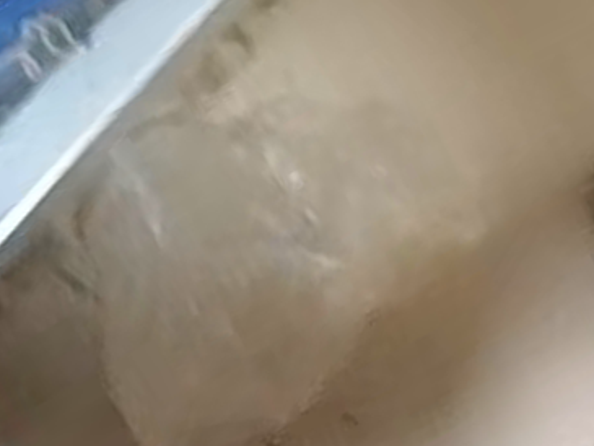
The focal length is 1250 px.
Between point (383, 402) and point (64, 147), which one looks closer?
point (64, 147)

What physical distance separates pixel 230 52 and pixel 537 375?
14.93 inches

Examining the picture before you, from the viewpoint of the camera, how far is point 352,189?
93.2 cm

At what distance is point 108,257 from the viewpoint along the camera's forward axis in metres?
0.940

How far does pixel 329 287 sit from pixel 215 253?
3.72 inches

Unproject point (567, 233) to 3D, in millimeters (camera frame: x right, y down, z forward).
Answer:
(231, 9, 1068)

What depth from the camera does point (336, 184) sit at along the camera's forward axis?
36.38 inches

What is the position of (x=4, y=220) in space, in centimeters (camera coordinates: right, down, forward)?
(-20.1, -0.2, 86.7)

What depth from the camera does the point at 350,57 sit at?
3.686 feet

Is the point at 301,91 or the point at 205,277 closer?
the point at 205,277

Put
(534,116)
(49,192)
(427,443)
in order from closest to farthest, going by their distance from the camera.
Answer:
(49,192)
(427,443)
(534,116)

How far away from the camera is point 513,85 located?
1.124 meters

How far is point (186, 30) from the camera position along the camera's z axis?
892 millimetres

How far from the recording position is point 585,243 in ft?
3.493

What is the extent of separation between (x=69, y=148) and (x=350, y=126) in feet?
0.869

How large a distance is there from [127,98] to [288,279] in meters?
0.178

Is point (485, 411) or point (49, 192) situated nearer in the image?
point (49, 192)

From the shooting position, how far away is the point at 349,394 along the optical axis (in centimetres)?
100.2

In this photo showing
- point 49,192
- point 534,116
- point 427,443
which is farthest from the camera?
point 534,116

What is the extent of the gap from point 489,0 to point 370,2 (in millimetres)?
111

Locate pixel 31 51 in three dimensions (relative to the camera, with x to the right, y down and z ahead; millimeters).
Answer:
(-191, -124, 906)

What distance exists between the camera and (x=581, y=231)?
1.066 meters

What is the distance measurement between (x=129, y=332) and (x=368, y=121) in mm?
278
